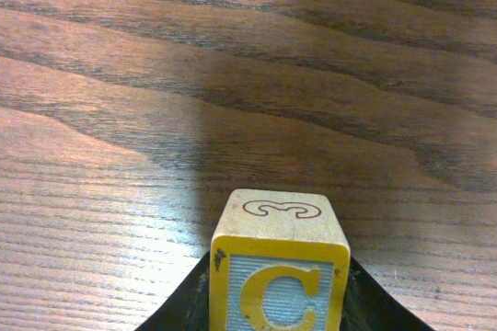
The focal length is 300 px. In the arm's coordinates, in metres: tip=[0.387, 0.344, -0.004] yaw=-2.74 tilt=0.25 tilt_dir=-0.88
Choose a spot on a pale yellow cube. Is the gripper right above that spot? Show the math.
Pale yellow cube: at (281, 246)
Where the gripper would land: (266, 273)
Offset right in the picture ≈ 0.005 m
Offset up in the picture ≈ 0.021 m
Picture right, in the arm's axes = (cos(yaw), sin(yaw)) = (cos(-2.74), sin(-2.74)) = (-0.920, -0.391)
Picture up, in the arm's axes = (-sin(yaw), cos(yaw)) = (0.391, -0.920)
Move = offset right · picture right + offset up · picture up = 0.005 · (-0.920, -0.391) + 0.021 · (0.391, -0.920) = (0.004, -0.021) m
Target = tip + move = (0.387, 0.344) + (0.004, -0.021) = (0.391, 0.323) m
Distance to move = √(0.004² + (-0.021)²) = 0.021 m
Lined up (within 0.02 m)? 0.021 ≥ 0.02, so no
